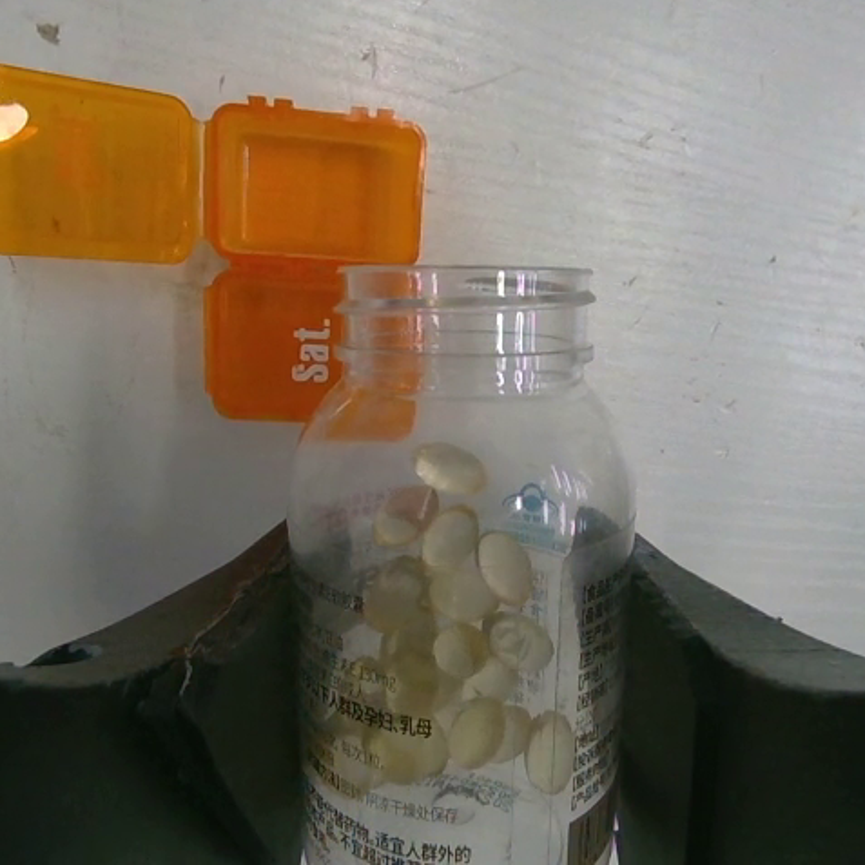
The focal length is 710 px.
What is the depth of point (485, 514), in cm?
9.2
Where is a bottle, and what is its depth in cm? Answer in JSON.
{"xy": [463, 506], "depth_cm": 9.1}
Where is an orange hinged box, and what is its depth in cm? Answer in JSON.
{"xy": [48, 165], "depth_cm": 11.3}
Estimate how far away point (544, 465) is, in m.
0.09
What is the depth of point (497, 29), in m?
0.15
